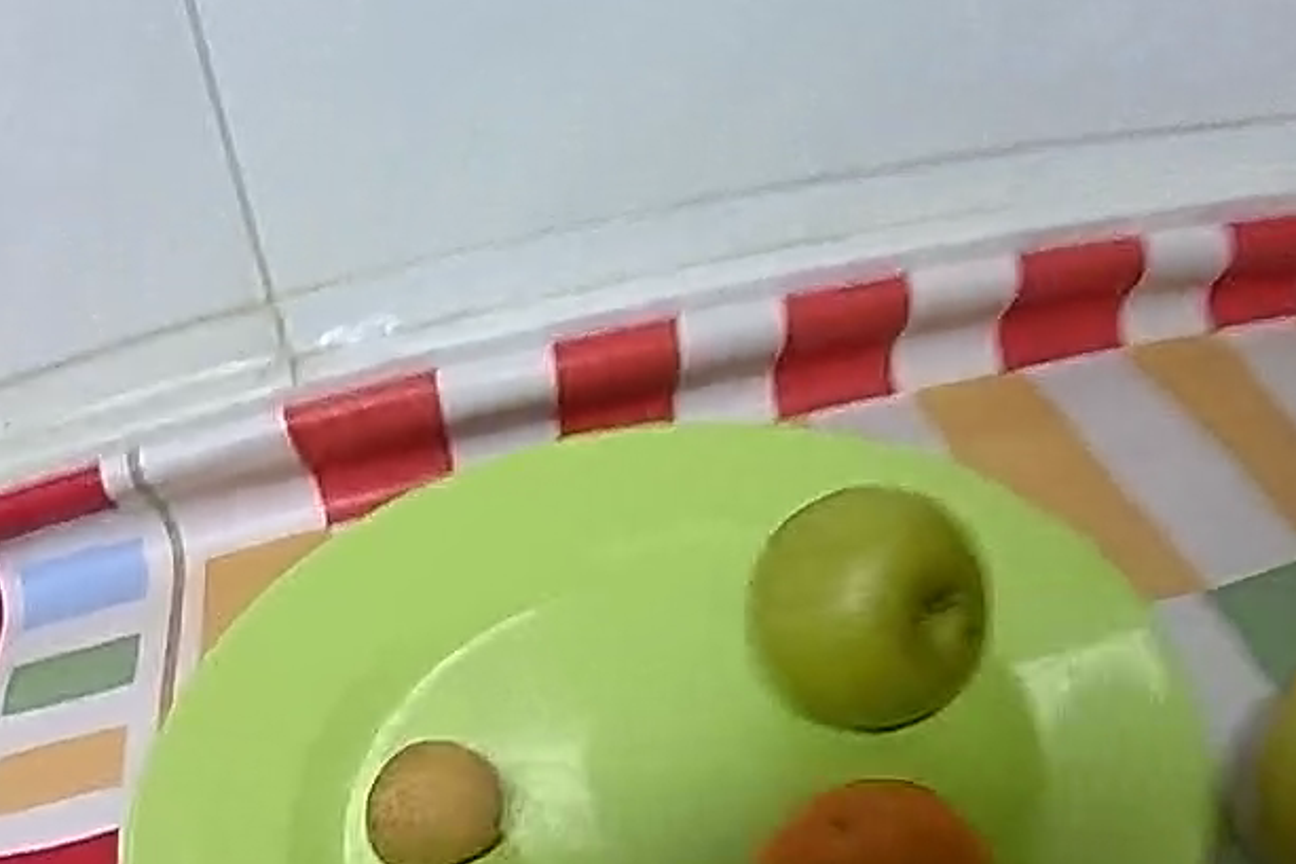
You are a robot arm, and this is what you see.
Ignore everything else; how wide is the green apple at pixel (869, 605), in metres?
=> 0.049 meters
What's the distance between the green apple at pixel (869, 605) and the green plate at pixel (552, 605), in metres?
=> About 0.093 meters, straight-line.
